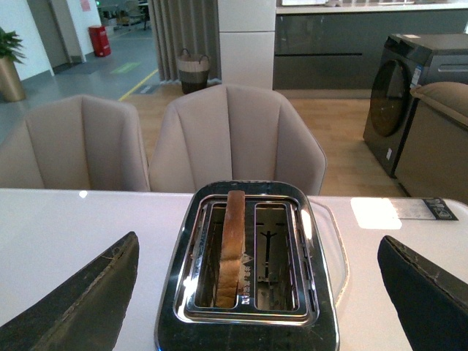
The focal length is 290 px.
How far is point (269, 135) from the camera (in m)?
0.874
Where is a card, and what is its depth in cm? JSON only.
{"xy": [409, 210], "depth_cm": 63.8}
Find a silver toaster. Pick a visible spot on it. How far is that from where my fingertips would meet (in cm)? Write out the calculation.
Where the fingertips would meet: pixel (256, 244), depth ≈ 10.0 cm
Silver toaster: pixel (241, 331), depth ≈ 22.6 cm
Forward = object depth - fingertip depth = 22.6 - 10.0 = 12.6 cm
Right of the fingertips ≈ -0.2 cm
Down from the fingertips ≈ 9.7 cm
Straight-line distance = √(forward² + right² + down²) = √(12.6² + (-0.2)² + 9.7²) = 15.9 cm
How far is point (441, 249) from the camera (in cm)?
54.7
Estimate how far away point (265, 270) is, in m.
0.429
